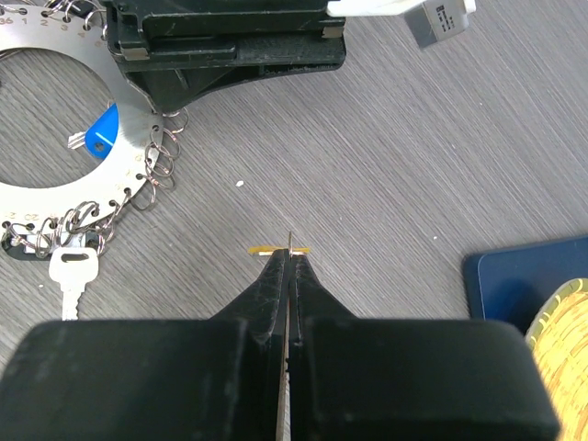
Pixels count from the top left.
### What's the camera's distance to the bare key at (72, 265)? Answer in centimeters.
Looks like 21.1 cm.

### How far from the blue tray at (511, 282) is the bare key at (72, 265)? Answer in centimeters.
I'd say 34.6 cm.

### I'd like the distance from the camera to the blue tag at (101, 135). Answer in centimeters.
That's 22.4 cm.

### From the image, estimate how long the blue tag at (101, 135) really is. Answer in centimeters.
Somewhere around 3.5 cm.

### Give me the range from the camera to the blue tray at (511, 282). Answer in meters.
I'd estimate 0.322 m.

